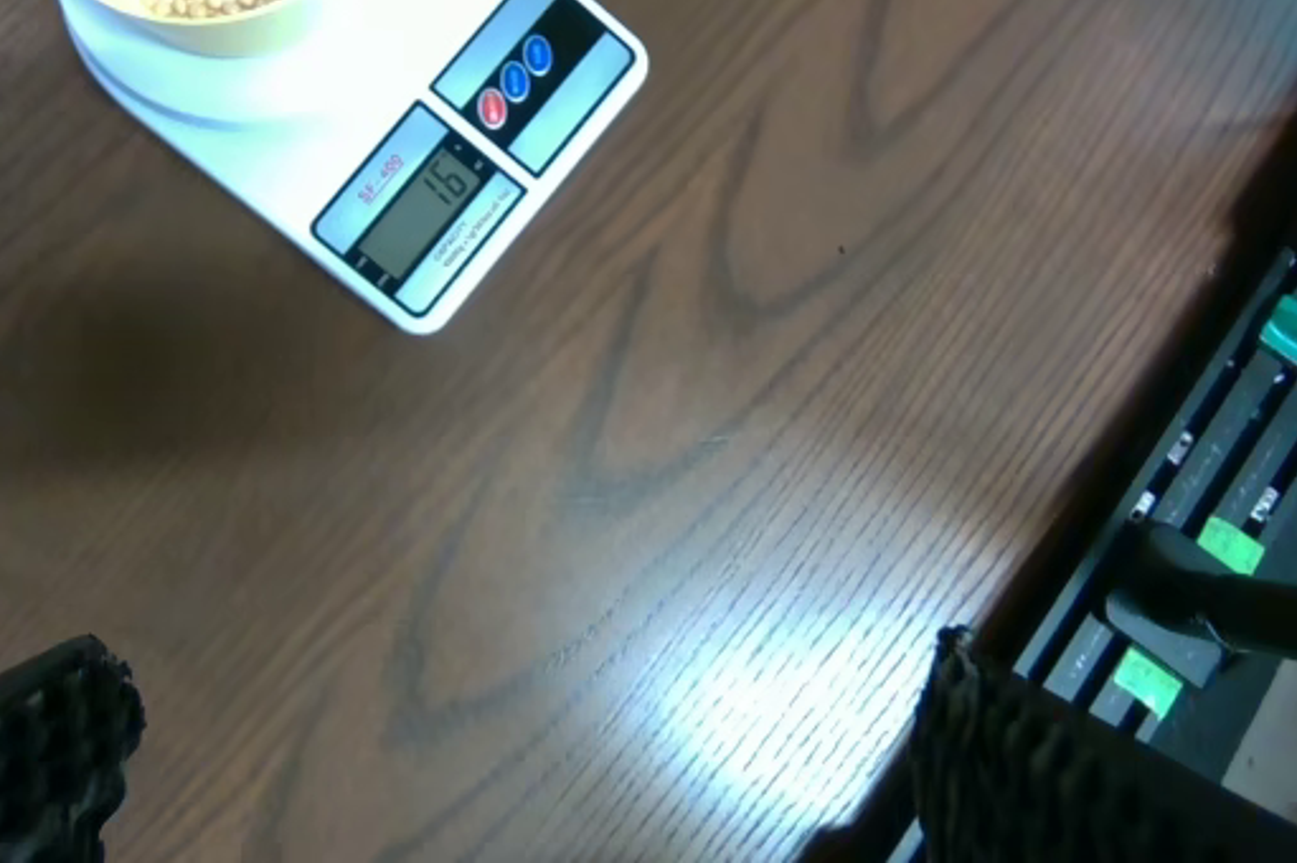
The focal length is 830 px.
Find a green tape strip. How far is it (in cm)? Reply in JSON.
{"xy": [1143, 676], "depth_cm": 32.1}
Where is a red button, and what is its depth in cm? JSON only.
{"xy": [493, 105], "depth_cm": 32.5}
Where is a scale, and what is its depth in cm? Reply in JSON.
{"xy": [399, 130], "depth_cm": 32.0}
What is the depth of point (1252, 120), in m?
0.361
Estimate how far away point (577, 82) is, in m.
0.331
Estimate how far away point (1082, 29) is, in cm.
36.2
